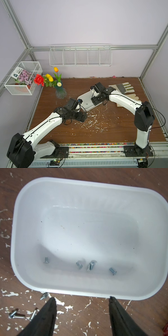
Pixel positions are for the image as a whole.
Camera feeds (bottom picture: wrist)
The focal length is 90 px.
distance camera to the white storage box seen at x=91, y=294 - 147 mm
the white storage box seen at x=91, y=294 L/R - Right
